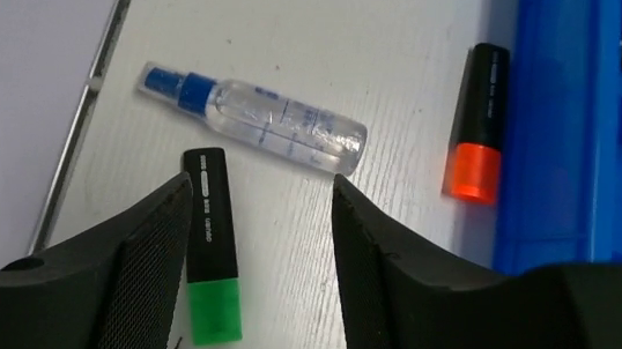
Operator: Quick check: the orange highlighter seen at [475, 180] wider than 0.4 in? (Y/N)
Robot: Y
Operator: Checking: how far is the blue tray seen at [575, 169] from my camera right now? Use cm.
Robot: 21 cm
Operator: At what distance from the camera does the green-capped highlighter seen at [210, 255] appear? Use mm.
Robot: 241 mm
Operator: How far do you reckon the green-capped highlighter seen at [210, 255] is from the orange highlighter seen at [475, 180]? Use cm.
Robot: 16 cm
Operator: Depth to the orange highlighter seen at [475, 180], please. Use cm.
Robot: 27 cm
